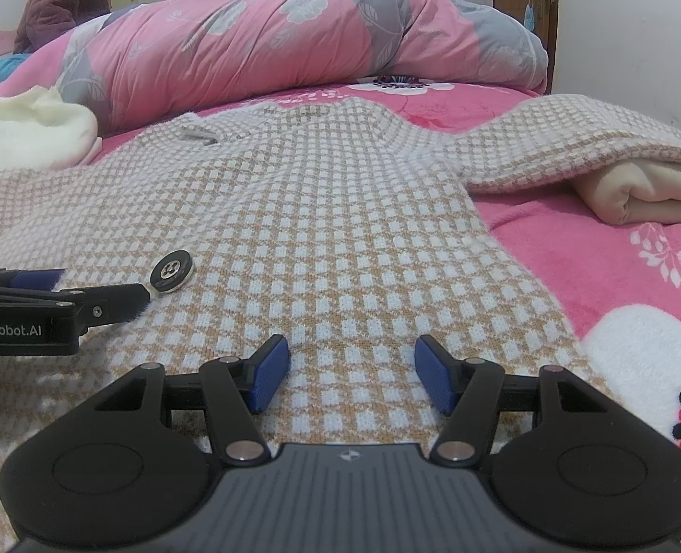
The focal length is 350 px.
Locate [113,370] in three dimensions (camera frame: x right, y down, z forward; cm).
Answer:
(-9.7, 4.1, 12.8)

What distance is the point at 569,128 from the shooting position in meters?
0.276

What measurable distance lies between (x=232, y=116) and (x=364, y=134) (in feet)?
0.656

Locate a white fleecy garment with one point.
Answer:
[27, 127]

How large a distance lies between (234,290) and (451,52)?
0.754 m

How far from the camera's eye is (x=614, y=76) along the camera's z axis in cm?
101.6

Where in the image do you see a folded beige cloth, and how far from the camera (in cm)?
(650, 200), 22.6 cm

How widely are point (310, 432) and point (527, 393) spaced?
3.04 inches

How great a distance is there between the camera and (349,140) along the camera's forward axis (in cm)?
34.4

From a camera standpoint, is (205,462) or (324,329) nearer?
(205,462)

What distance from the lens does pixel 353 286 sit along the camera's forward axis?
7.21 inches

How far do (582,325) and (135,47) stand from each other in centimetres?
75.4

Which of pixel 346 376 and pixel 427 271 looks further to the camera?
pixel 427 271

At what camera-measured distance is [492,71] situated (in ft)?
2.251

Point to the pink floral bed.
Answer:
[631, 271]

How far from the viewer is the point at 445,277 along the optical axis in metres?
0.186

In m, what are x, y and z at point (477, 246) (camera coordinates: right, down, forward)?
(0.082, -0.018, 0.205)

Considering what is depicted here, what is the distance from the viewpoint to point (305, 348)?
154mm

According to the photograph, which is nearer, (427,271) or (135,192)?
(427,271)

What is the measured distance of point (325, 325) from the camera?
0.164m
